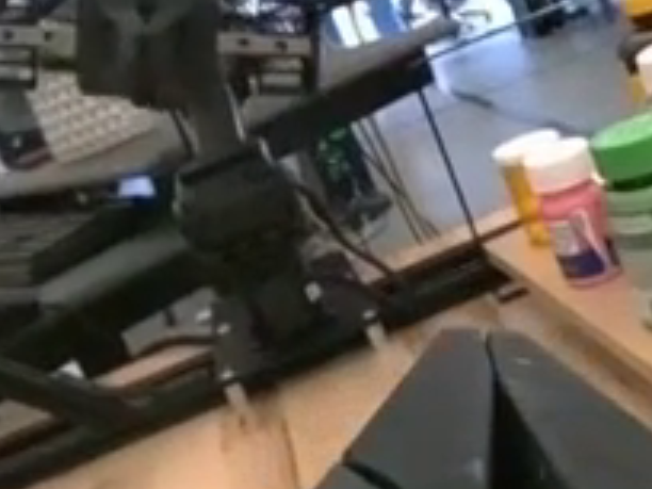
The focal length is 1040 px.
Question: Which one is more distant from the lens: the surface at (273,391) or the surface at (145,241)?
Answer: That's the surface at (145,241).

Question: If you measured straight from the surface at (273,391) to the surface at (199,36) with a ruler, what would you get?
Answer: That's roughly 29.3 centimetres.

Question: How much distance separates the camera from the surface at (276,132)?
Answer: Close to 114.1 centimetres.

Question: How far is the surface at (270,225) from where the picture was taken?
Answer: About 73.1 centimetres from the camera.

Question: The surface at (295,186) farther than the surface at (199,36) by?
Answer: 22.3 centimetres more distance.

